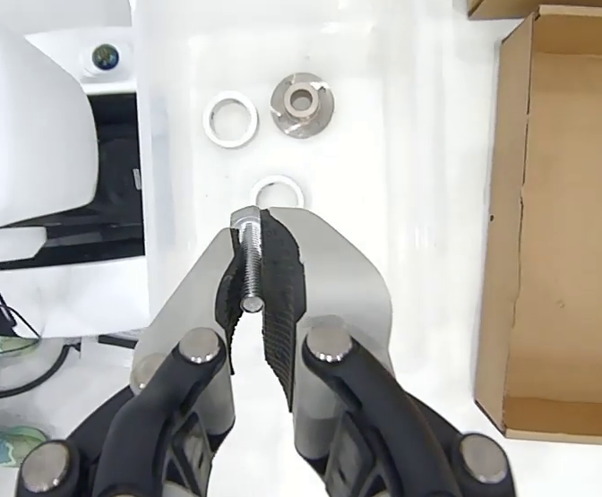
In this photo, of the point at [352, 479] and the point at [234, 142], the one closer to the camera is the point at [352, 479].
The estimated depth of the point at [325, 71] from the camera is 37.7 cm.
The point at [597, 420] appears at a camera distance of 34.0 cm.
